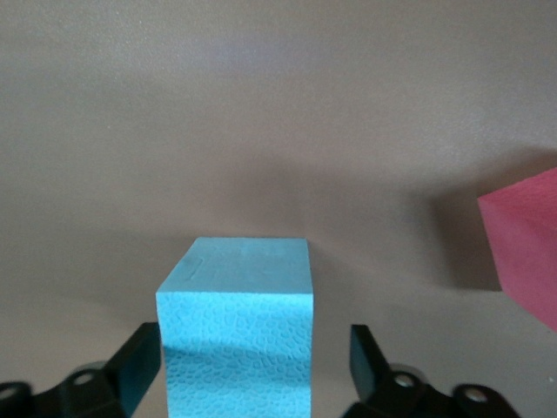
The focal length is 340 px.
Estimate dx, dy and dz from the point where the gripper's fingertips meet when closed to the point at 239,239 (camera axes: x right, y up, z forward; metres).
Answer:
(-0.011, 0.044, 0.018)

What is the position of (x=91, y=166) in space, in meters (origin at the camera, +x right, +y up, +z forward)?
(-0.098, 0.023, 0.173)

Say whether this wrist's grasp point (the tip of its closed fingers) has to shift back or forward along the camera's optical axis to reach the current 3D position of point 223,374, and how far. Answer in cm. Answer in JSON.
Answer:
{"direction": "back", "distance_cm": 3.3}

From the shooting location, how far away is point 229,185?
0.578 ft

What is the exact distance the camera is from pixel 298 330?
12.6 centimetres

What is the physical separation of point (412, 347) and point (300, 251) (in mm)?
99

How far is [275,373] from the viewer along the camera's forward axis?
0.130 m

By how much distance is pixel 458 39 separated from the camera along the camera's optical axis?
0.158m

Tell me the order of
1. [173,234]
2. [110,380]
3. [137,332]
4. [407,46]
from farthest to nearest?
1. [173,234]
2. [407,46]
3. [137,332]
4. [110,380]

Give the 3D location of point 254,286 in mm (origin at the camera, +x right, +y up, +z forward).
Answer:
(-10, -30, 130)

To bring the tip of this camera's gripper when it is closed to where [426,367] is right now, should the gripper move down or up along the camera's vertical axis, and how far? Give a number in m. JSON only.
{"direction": "down", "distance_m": 0.037}

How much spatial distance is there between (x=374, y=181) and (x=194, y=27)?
4.55 inches

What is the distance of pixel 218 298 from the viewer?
12.5 centimetres

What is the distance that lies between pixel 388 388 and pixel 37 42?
208 mm

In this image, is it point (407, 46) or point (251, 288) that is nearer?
point (251, 288)

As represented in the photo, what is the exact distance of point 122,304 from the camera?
194mm

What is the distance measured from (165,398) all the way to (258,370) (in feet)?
0.386

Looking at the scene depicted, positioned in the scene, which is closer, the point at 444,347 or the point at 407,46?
the point at 407,46

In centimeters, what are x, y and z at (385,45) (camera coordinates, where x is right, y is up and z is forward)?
(5.0, 7.8, 15.9)

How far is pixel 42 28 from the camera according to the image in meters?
0.157

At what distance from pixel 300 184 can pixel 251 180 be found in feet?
0.085

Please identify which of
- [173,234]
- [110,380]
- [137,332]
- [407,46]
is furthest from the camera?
[173,234]

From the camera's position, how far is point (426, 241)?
18.3 centimetres

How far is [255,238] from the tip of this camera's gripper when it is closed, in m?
0.049

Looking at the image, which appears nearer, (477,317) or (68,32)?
(68,32)

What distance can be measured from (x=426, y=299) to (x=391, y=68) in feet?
0.417

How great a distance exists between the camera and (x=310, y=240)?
184 millimetres
